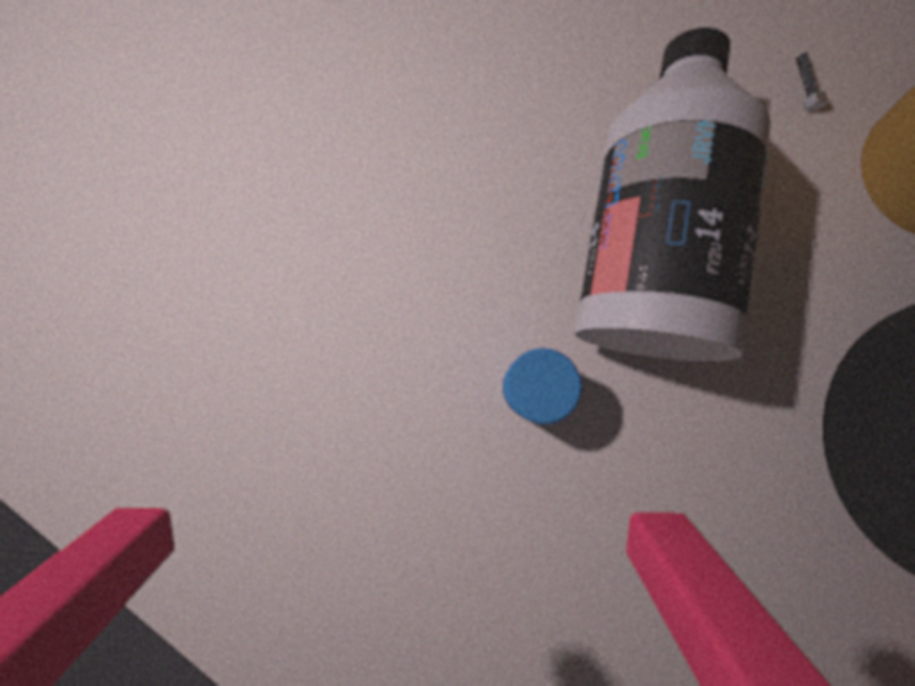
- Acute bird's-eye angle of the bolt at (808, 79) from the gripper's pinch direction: 80 deg
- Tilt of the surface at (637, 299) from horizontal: 32 deg
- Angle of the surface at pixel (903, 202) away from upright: 9 deg
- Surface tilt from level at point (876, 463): 83 deg
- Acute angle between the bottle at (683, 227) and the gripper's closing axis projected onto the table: 80 deg
